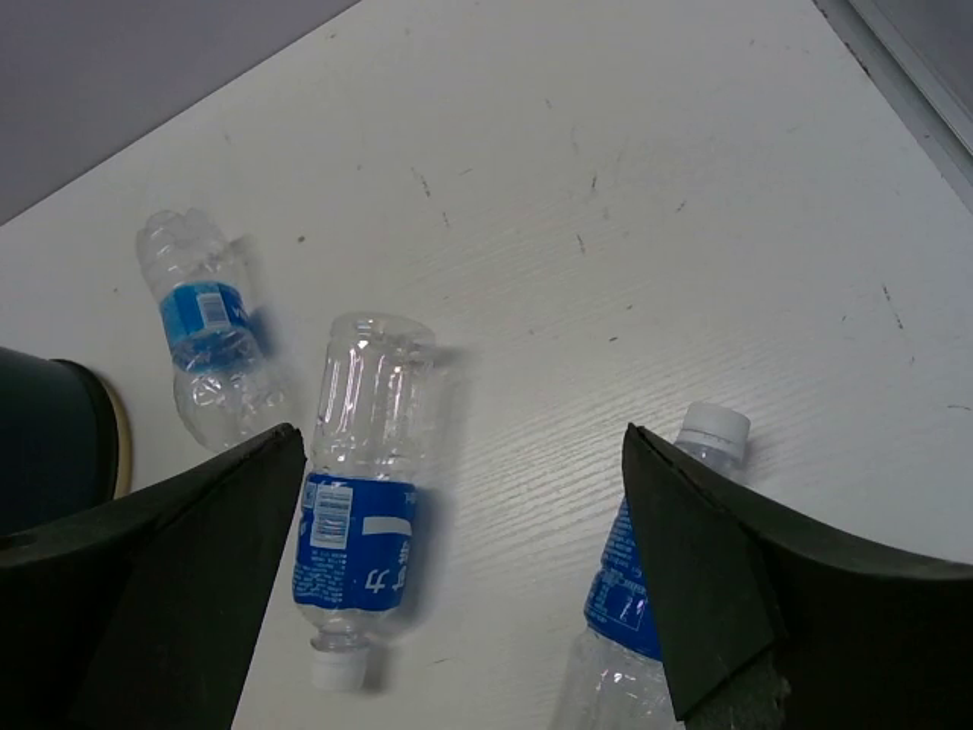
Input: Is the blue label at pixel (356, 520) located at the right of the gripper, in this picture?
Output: No.
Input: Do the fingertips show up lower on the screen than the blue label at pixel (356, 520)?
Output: No.
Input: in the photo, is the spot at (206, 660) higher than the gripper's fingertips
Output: No.
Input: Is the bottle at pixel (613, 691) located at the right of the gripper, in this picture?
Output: Yes.
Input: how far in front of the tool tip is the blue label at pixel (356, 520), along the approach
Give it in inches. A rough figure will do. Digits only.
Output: 2
